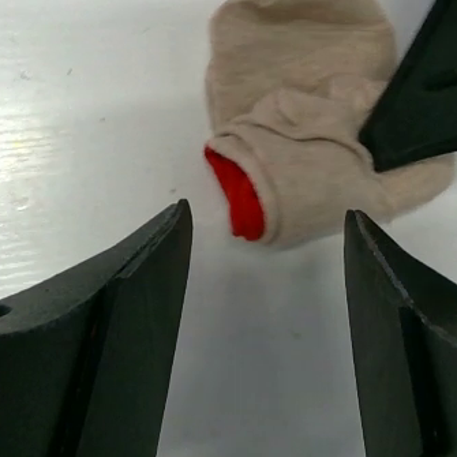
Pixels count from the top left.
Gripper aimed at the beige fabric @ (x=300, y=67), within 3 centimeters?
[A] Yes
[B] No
[A] Yes
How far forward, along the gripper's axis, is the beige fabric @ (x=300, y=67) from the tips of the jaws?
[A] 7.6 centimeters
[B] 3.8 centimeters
[A] 7.6 centimeters
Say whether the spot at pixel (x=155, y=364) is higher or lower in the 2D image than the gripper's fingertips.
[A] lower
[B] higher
[A] lower
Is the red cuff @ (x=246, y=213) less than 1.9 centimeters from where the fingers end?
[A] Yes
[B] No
[B] No
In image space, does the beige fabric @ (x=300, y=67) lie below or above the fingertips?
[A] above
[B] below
[A] above
